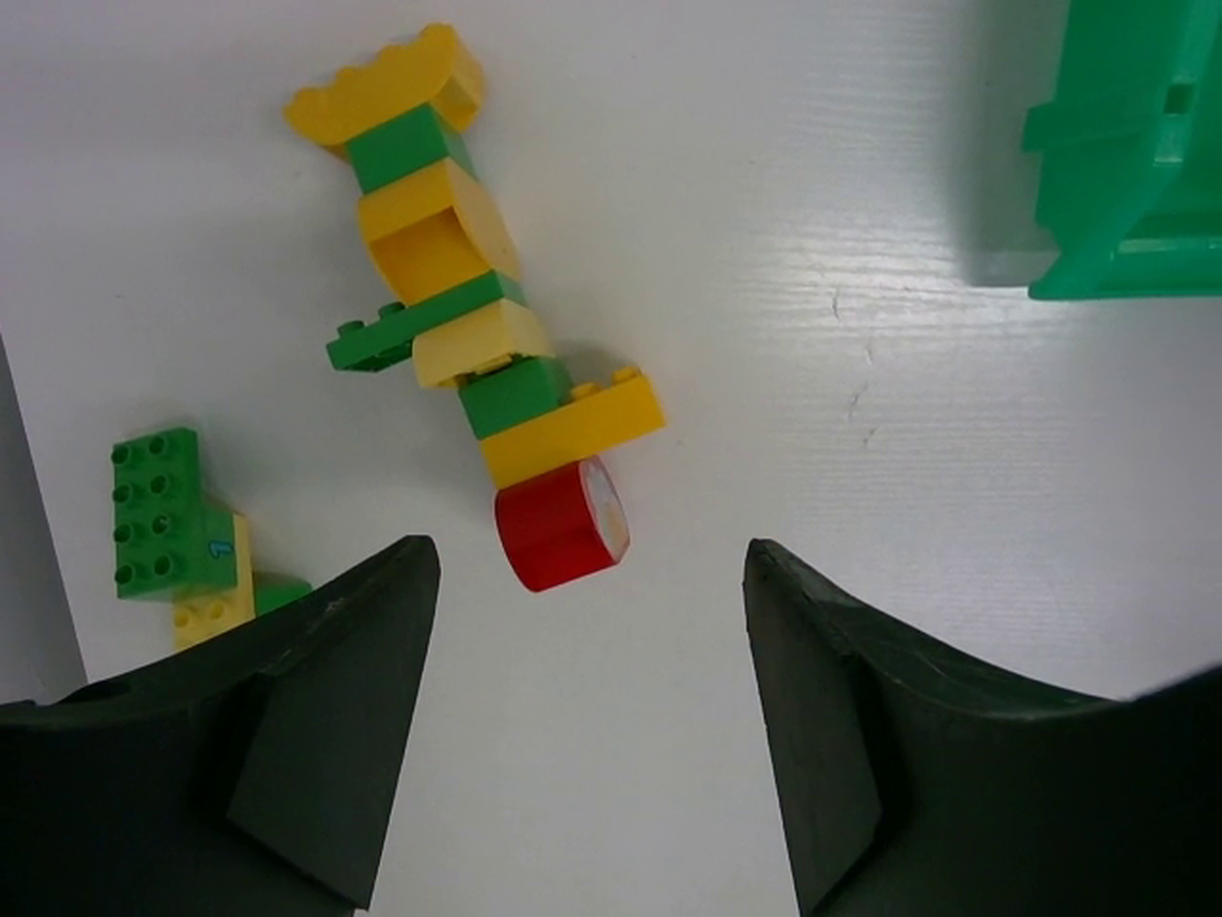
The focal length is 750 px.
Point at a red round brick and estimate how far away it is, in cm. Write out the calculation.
Position in the image: (558, 522)
Opposite edges: (542, 473), (581, 577)
Span in pixels = √((581 - 542)² + (577 - 473)²) = 111 px
Real span ≈ 3.7 cm
Distance = focal length × real span / span in pixels = 750 × 3.7 / 111 = 25.0 cm
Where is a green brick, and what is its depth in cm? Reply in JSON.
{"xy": [155, 512], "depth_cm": 28.5}
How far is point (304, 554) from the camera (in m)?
0.327
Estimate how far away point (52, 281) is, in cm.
29.5
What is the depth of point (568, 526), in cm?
24.4
